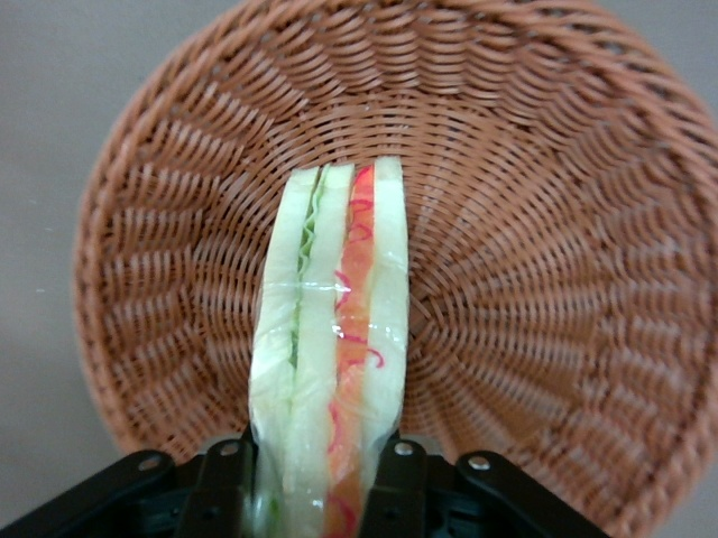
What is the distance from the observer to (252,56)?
178mm

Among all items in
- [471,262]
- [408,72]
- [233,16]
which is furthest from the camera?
[471,262]

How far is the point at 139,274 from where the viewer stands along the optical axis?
213 mm

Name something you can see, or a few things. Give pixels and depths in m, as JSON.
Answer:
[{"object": "basket", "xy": [537, 224], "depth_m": 0.210}, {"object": "sandwich", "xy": [330, 358], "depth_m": 0.133}]

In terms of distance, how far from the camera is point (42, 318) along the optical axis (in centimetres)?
26.3

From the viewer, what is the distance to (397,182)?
0.537 ft

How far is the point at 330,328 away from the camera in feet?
0.448

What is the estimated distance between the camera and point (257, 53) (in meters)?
0.177

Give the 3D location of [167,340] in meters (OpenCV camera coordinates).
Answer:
(-0.104, 0.035, 0.232)

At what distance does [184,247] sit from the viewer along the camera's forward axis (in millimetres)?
229

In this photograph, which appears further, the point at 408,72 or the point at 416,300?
the point at 416,300

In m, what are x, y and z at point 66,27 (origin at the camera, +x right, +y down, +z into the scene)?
(-0.154, -0.129, 0.226)

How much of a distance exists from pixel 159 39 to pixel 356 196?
152mm

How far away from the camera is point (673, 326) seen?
189 mm

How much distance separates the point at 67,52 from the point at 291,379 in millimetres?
224

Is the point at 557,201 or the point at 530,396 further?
the point at 530,396

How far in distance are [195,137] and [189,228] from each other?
50mm

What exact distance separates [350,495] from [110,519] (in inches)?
2.29
